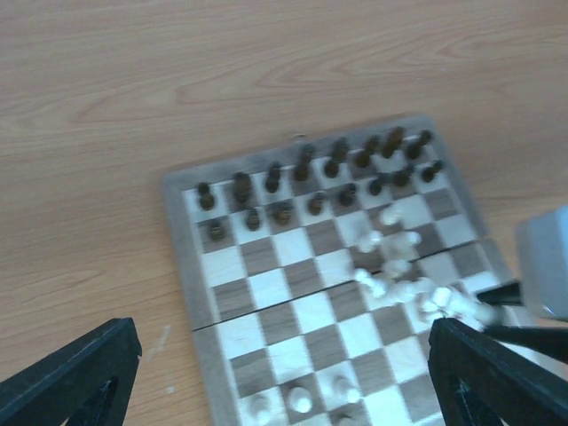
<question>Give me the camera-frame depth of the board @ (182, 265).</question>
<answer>11.6 inches</answer>
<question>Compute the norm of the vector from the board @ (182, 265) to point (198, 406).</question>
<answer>4.5 inches</answer>
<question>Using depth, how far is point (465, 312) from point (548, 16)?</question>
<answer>19.7 inches</answer>
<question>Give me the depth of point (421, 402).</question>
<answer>10.8 inches</answer>
